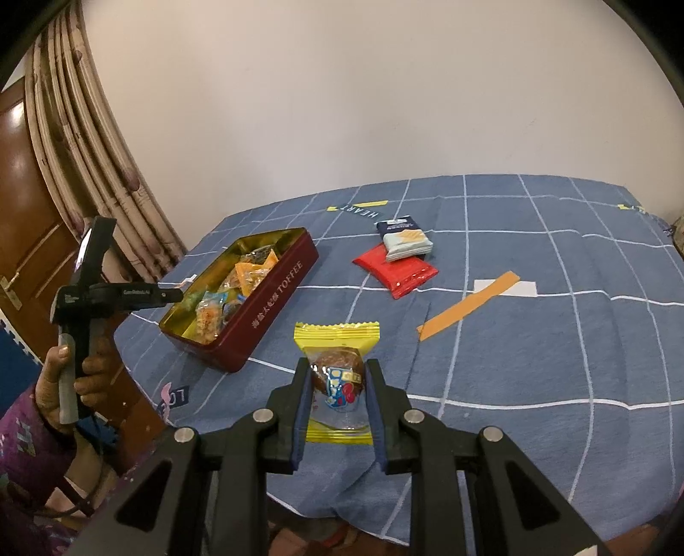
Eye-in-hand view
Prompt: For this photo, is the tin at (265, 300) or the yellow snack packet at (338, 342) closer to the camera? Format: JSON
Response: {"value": "yellow snack packet"}

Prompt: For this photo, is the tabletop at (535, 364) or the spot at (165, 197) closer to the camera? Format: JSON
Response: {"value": "tabletop at (535, 364)"}

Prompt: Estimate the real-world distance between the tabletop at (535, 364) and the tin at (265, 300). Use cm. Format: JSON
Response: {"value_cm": 30.2}

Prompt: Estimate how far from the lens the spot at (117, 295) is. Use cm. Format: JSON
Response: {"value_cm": 19.1}

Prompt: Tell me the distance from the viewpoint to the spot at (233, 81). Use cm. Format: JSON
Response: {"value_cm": 49.7}

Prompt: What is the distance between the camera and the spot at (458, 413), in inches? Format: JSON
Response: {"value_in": 6.7}

